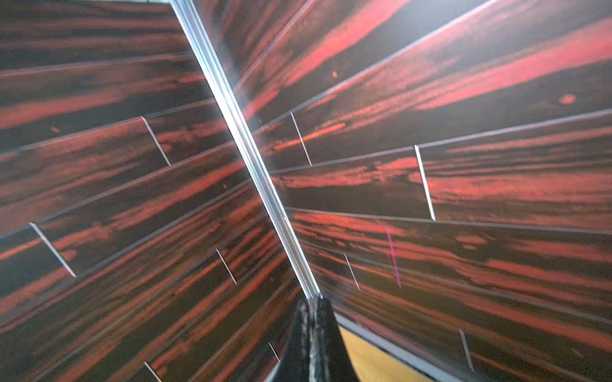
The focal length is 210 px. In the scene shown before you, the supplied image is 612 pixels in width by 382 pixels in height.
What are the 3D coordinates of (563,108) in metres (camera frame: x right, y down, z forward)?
(0.238, -0.071, 0.200)

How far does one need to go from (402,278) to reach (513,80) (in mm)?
354

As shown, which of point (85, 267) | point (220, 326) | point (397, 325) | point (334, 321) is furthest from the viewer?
point (220, 326)

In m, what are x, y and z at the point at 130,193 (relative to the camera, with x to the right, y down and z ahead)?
(-0.396, 0.008, 0.471)

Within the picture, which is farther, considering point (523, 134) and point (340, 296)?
point (340, 296)

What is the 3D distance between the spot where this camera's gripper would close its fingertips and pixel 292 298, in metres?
0.714

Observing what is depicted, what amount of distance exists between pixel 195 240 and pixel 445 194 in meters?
0.560

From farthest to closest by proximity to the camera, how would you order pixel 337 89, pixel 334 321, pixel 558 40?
pixel 337 89 > pixel 558 40 > pixel 334 321

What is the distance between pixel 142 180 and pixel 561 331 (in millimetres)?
770

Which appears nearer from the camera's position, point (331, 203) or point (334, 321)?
point (334, 321)

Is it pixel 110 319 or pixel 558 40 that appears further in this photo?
pixel 110 319

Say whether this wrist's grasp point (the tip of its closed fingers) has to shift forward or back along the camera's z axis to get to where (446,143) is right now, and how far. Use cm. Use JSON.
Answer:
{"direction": "forward", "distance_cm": 18.0}

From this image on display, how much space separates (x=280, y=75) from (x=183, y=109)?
0.295 meters

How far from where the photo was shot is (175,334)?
0.515 meters

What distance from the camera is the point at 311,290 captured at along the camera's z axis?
29.57 inches

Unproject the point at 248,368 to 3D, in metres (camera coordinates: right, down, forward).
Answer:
(-0.180, 0.492, 0.628)

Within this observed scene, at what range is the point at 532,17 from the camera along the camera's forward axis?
18.9 centimetres

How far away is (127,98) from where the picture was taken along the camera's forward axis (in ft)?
1.558

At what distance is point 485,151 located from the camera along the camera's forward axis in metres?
0.252

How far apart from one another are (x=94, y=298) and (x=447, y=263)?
669 mm

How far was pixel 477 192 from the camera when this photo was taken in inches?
10.88

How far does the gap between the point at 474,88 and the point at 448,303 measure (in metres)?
0.344

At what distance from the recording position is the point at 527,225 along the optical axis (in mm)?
259

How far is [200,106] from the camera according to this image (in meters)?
0.575

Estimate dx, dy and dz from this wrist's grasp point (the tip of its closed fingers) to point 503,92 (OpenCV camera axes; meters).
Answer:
(0.200, -0.144, 0.126)

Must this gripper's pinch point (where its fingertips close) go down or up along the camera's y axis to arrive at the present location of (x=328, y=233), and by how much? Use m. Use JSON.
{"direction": "down", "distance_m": 0.057}

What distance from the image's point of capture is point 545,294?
0.278 m
